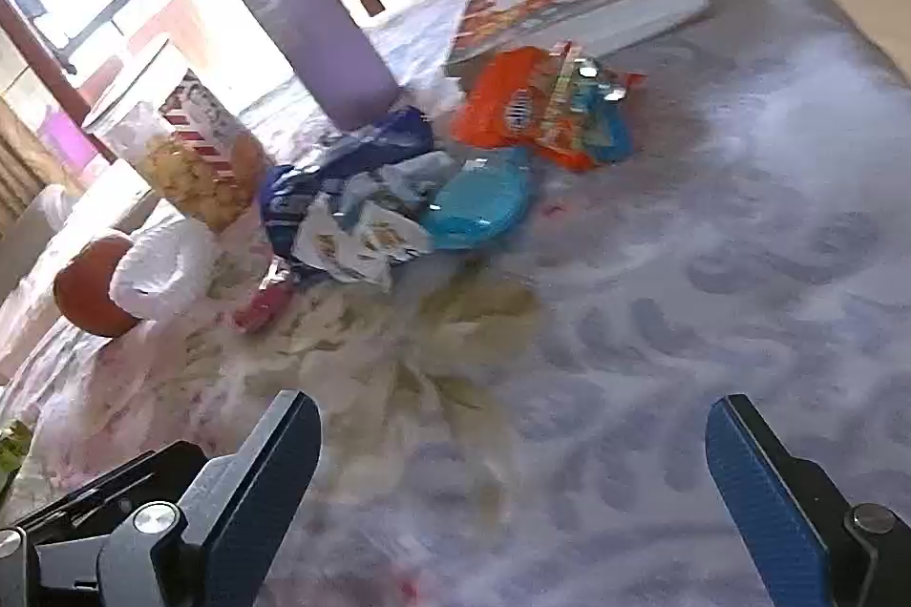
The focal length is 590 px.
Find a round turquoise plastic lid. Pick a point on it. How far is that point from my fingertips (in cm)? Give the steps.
Where the fingertips would meet: at (511, 405), depth ≈ 12.9 cm
Round turquoise plastic lid: at (477, 196), depth ≈ 25.0 cm
Forward = object depth - fingertip depth = 25.0 - 12.9 = 12.1 cm
Right of the fingertips ≈ -1.3 cm
Down from the fingertips ≈ -5.6 cm
Distance = √(forward² + right² + down²) = √(12.1² + (-1.3)² + (-5.6)²) = 13.4 cm
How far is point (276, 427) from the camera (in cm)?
9.6
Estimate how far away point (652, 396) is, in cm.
15.7
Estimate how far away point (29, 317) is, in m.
1.27
